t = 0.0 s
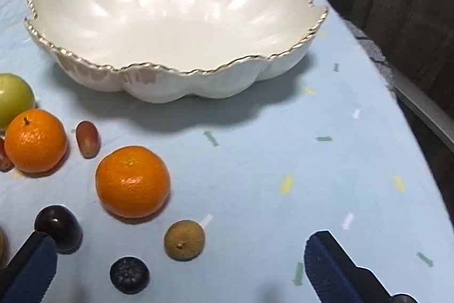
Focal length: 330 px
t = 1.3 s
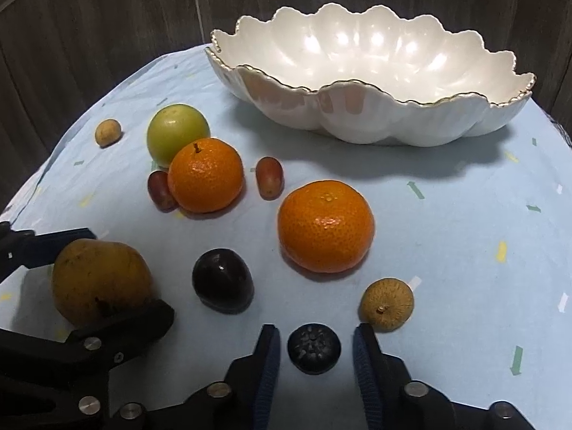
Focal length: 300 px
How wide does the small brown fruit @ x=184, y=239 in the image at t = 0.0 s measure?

Around 0.02 metres.

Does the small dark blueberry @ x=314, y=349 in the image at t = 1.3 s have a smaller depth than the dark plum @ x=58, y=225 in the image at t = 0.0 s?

Yes.

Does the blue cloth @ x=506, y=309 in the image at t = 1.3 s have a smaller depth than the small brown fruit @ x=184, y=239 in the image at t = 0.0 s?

Yes.

